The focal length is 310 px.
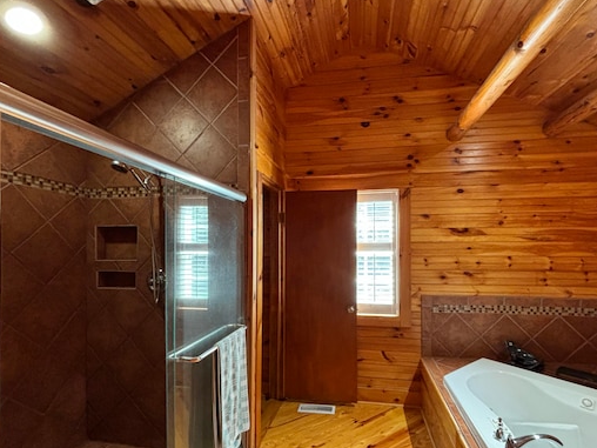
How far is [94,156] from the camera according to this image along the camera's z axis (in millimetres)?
2375

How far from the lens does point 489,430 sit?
1419 mm

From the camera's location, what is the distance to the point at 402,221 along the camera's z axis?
2.73 meters

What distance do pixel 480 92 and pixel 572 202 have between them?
1364 mm

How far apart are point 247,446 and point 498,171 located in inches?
112

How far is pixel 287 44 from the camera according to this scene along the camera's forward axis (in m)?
2.48

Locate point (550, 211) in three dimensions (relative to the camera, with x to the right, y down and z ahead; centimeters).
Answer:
(209, -10, 249)

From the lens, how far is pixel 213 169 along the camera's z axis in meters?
2.07

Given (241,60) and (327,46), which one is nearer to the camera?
(241,60)

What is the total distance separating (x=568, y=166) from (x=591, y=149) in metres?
0.21

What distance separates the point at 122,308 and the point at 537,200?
333 cm

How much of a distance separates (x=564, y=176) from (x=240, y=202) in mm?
2604

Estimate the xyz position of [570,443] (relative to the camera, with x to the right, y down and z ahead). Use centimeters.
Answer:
(157, 126, 162)

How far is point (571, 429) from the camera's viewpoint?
5.41 ft

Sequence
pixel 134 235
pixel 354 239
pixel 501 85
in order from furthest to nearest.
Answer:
pixel 354 239
pixel 134 235
pixel 501 85

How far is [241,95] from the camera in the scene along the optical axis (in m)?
2.05

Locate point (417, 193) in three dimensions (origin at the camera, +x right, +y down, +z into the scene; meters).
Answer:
(1.06, -0.26, 2.73)

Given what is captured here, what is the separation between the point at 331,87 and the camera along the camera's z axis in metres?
2.97

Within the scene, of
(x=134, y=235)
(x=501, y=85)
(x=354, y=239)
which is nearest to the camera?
(x=501, y=85)

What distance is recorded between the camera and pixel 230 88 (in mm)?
2078

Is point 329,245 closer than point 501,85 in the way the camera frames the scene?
No

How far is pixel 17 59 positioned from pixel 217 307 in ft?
5.59

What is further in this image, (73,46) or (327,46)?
(327,46)
